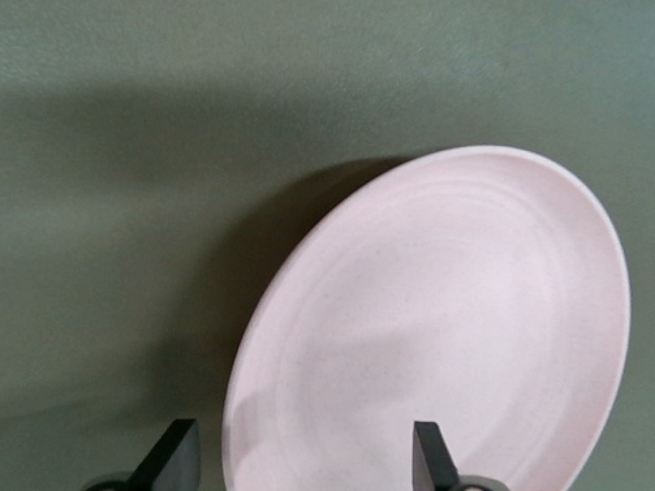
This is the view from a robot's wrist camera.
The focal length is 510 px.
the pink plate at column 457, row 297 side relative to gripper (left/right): right
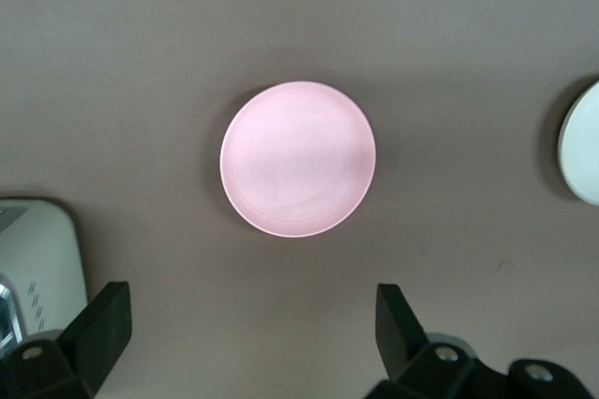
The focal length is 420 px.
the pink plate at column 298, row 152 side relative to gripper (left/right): right
